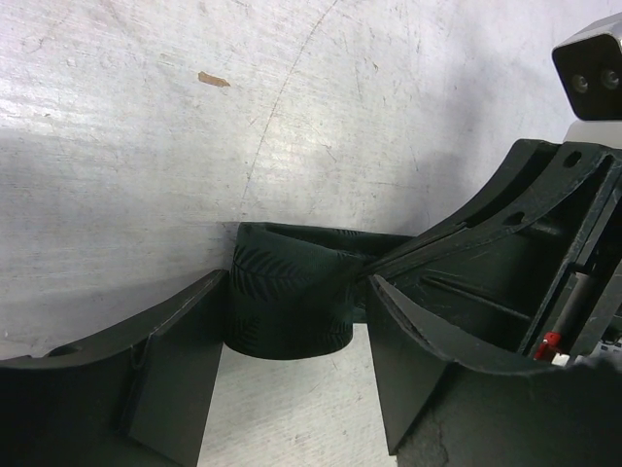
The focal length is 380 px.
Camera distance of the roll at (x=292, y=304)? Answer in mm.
139 mm
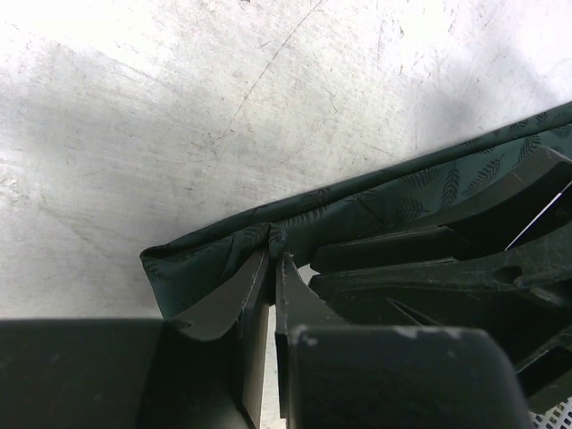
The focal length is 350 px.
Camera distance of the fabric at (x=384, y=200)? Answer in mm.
199 mm
